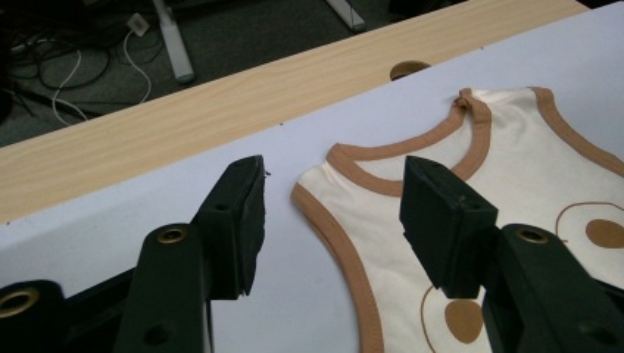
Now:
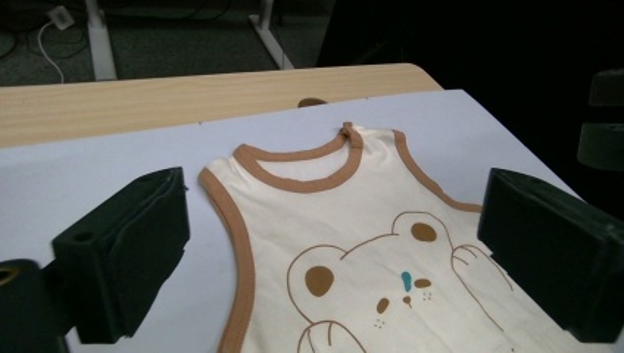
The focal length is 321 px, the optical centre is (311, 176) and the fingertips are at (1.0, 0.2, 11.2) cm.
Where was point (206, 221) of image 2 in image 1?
[310, 251]
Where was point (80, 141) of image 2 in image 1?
[165, 171]
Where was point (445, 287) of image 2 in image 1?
out of view
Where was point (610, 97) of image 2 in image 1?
out of view
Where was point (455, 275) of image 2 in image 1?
out of view
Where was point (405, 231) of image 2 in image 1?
[577, 235]
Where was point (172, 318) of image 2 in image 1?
out of view
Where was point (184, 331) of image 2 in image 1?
out of view
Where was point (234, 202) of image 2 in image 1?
[339, 223]
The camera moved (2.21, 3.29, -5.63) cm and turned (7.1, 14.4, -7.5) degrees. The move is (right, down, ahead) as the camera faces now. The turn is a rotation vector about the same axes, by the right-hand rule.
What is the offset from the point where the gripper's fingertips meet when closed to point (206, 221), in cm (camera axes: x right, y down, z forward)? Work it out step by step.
Same point in image 1: (310, 251)
Lens distortion: small
Without the rotation = (310, 251) rotated by (-7.1, -14.4, 7.5) degrees = (212, 292)
Disparity in y = 292 - 221 = 71 px
Pixels from centre = 292 - 176 = 116 px
Depth = (focal length * move down - pixels from centre * move ahead) / disparity = (321 * 3.29 - 116 * (-5.63)) / 71 = (1056.09 - (-653.08)) / 71 = 1709.17 / 71 = 24.1 cm
Right of the camera = (x - centre x) * depth / focal length = (206 - 311) * 24.1 / 321 = -7.9 cm
Down from the camera = (y - centre y) * depth / focal length = (221 - 176) * 24.1 / 321 = 3.4 cm
Offset = (right, down, depth) - fingertips = (-7.9, 3.4, 24.1) - (1.0, 0.2, 11.2) = (-8.9, 3.2, 12.9) cm
Between the fingers? no
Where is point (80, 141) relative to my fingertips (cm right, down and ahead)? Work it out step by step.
Same point in image 1: (165, 171)
Lens distortion: small
Without the rotation = (165, 171) rotated by (-7.1, -14.4, 7.5) degrees = (52, 185)
Disparity in y = 185 - 141 = 44 px
Pixels from centre = 185 - 176 = 9 px
Depth = (focal length * move down - pixels from centre * move ahead) / disparity = (321 * 3.29 - 9 * (-5.63)) / 44 = (1056.09 - (-50.67)) / 44 = 1106.76 / 44 = 25.2 cm
Right of the camera: about -18.4 cm
Down from the camera: about -2.8 cm
Offset = (right, down, depth) - fingertips = (-18.4, -2.8, 25.2) - (1.0, 0.2, 11.2) = (-19.4, -3.0, 14.0) cm
Between the fingers? no
